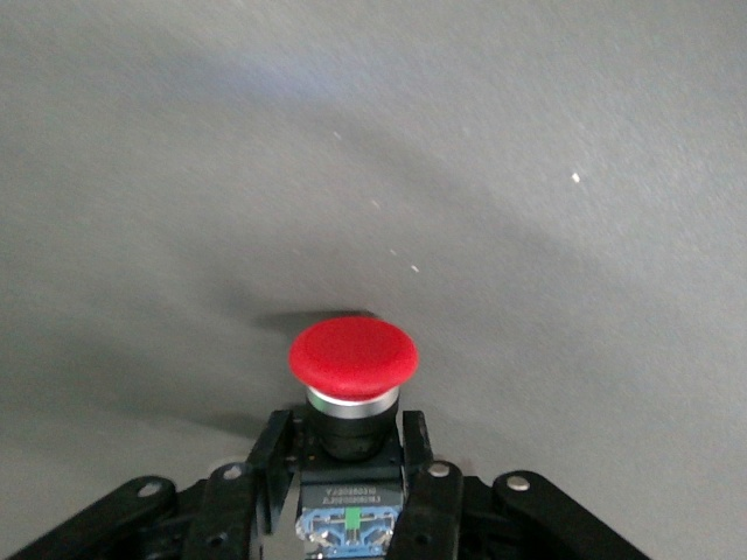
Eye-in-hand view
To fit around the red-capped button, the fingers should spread 3.9 cm.
